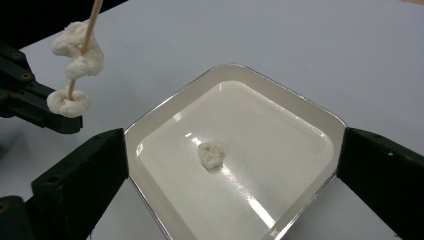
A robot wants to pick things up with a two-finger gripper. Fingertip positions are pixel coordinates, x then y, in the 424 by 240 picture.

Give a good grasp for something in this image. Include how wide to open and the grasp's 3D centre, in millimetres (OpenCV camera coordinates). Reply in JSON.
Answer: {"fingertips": [[200, 125], [230, 192]], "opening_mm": 71, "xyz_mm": [2, 30, 184]}

